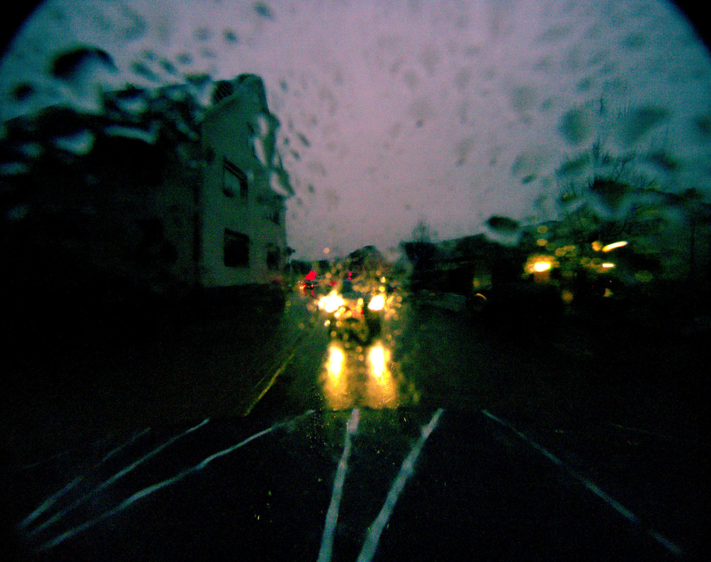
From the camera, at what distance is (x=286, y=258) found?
16408 millimetres

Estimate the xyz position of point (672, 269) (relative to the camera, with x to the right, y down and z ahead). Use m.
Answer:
(23.49, -1.08, 18.56)

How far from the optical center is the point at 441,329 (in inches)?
344

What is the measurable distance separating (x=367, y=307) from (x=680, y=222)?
25626 millimetres

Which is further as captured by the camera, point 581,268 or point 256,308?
point 581,268

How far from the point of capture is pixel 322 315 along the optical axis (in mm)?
12573

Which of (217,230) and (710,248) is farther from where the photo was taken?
(710,248)

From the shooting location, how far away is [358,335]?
8428 millimetres

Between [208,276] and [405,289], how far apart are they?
28411 mm

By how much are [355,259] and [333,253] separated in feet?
92.3

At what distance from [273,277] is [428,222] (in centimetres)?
1309

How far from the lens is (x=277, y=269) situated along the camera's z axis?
15.3 metres

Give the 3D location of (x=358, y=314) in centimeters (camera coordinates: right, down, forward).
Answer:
(4, 100, 830)

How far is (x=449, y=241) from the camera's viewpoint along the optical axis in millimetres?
56996

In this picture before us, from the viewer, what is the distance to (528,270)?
13.8 meters

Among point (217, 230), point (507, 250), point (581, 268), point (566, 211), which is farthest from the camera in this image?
point (507, 250)

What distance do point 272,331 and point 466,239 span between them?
51.8m

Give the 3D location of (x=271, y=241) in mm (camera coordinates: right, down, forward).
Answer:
(-4790, -2363, 13972)

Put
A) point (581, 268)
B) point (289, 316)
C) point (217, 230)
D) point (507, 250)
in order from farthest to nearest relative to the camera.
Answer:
point (507, 250) > point (581, 268) > point (289, 316) > point (217, 230)

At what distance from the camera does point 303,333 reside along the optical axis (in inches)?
322

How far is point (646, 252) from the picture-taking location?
65.2 ft

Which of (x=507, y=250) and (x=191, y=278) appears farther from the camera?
(x=507, y=250)

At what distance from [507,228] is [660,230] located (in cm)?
3112
